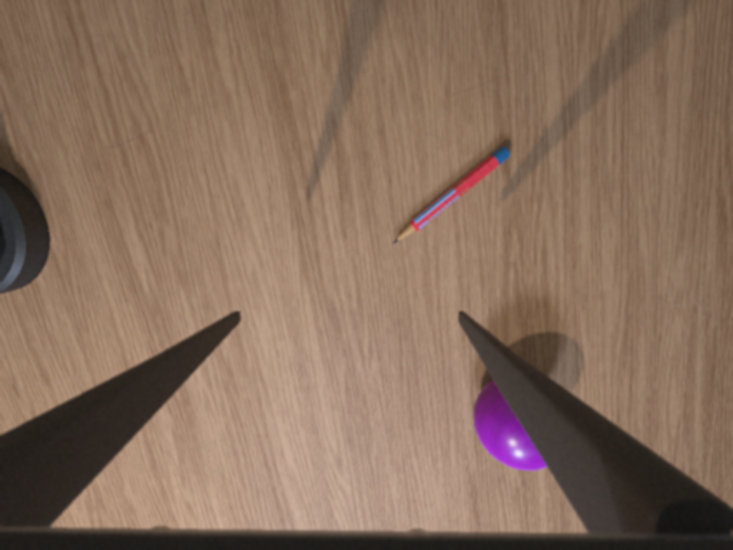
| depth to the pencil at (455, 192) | 21.3cm |
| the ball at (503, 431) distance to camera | 20.1cm |
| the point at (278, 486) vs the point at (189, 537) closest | The point at (189, 537) |
